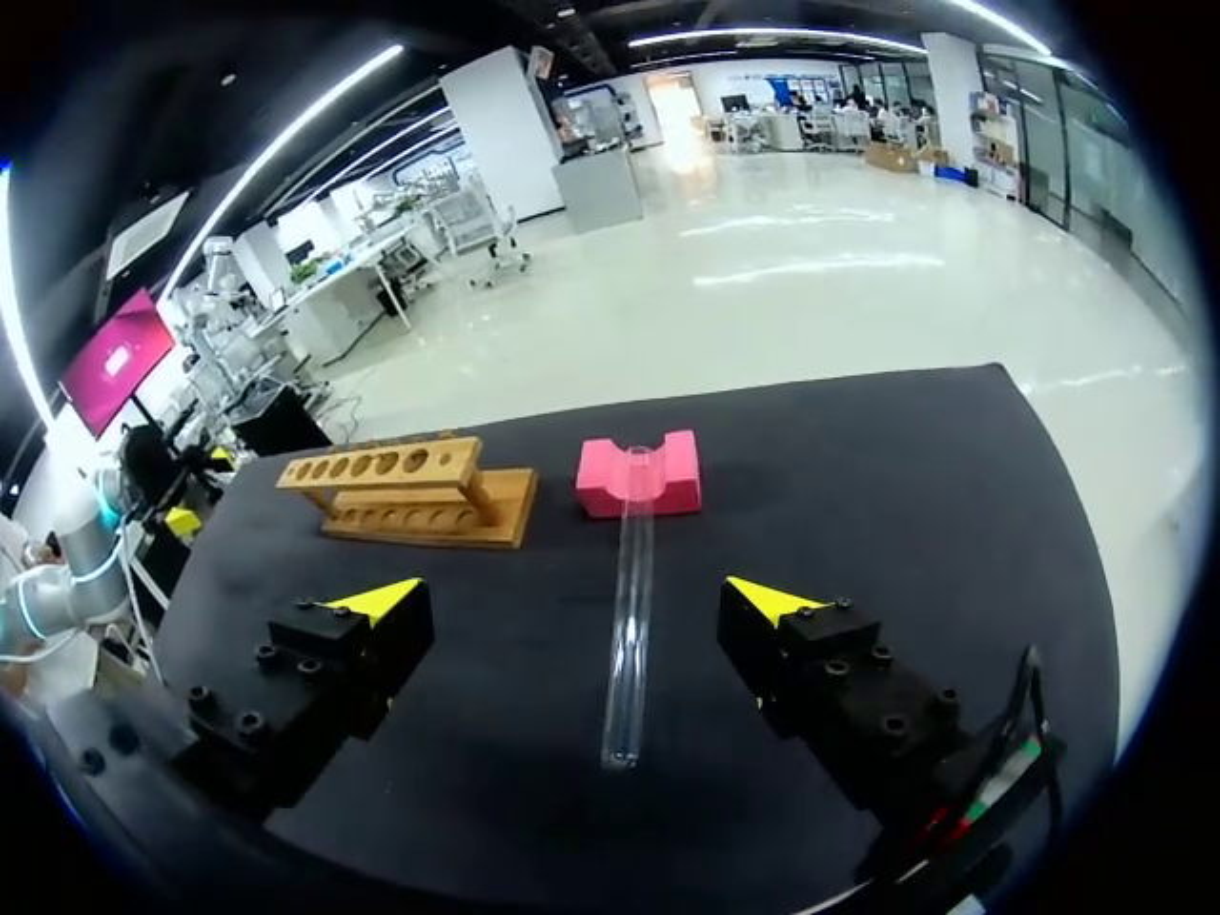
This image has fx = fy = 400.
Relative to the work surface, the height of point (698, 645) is 0mm.
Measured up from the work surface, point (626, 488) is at 24mm.
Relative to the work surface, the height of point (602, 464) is 39mm.
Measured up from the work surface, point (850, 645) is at 146mm.
